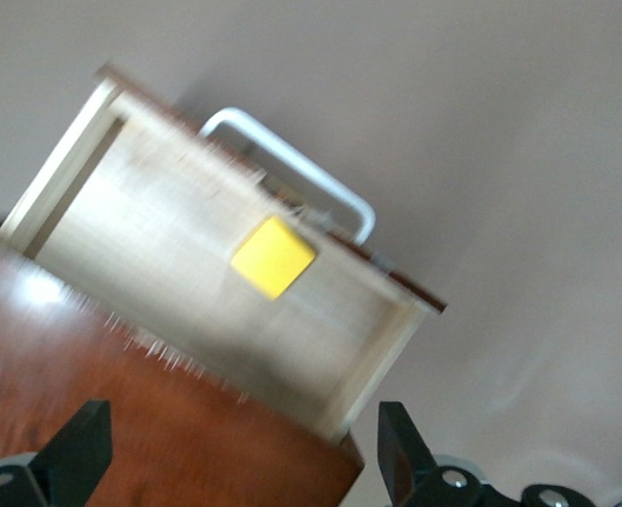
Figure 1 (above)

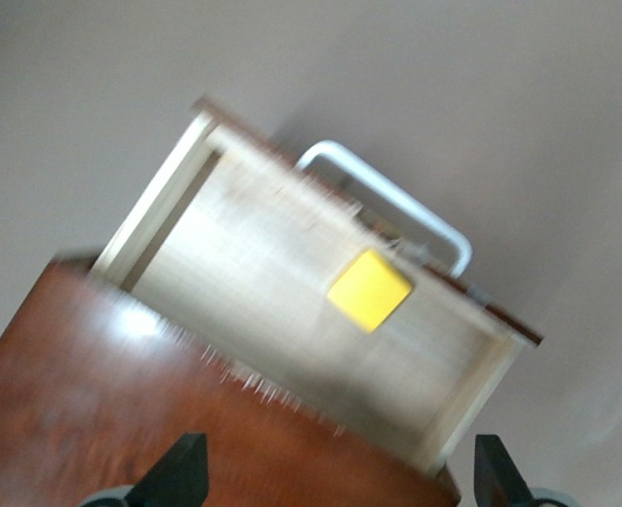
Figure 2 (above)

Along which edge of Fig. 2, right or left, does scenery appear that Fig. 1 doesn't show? Left.
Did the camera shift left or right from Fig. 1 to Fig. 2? Left.
